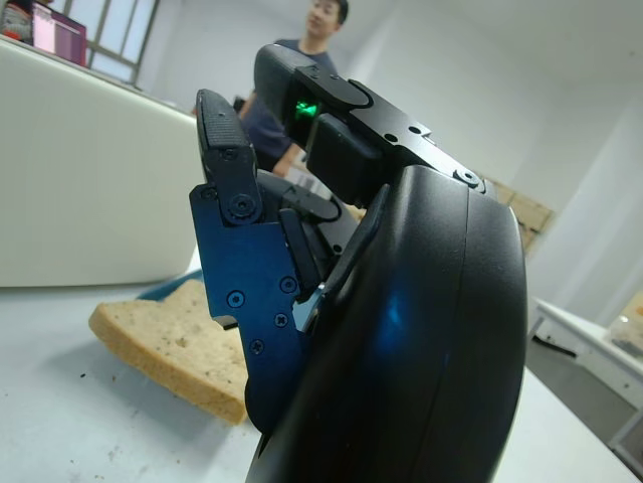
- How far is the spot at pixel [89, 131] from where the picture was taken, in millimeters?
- 196 mm
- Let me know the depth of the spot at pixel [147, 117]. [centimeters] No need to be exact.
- 22 cm
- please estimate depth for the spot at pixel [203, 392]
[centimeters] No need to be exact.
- 18 cm
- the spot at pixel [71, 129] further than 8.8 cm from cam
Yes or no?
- yes
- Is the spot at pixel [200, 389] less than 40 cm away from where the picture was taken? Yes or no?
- yes
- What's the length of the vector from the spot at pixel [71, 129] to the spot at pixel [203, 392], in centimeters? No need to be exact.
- 18 cm
